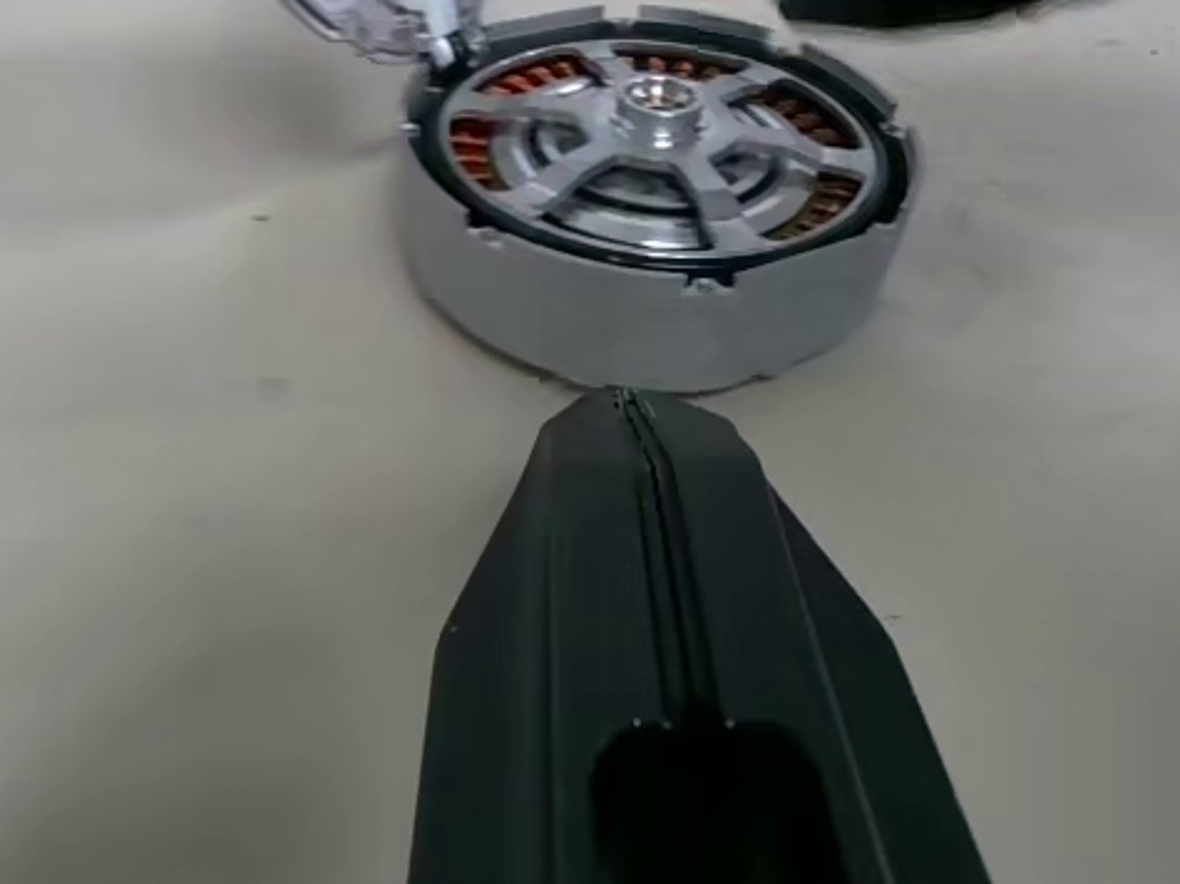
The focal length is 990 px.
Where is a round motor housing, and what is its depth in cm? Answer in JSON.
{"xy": [657, 202], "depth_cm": 16.2}
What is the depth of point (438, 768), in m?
0.06
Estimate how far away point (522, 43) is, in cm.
20.0
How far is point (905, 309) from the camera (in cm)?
18.0
